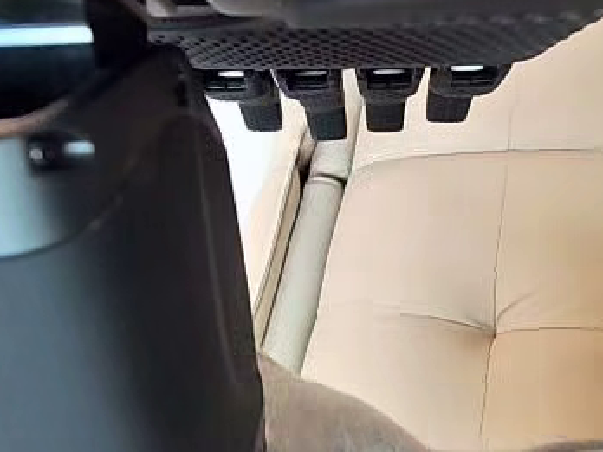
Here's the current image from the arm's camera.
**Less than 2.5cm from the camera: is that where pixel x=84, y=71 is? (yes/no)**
No.

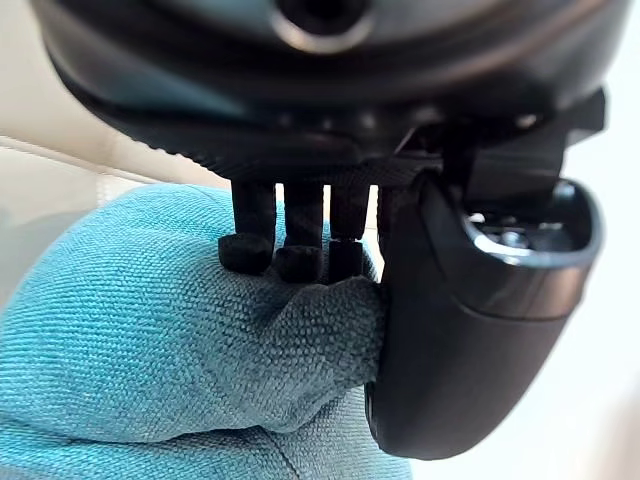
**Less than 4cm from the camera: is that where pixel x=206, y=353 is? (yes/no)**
No.

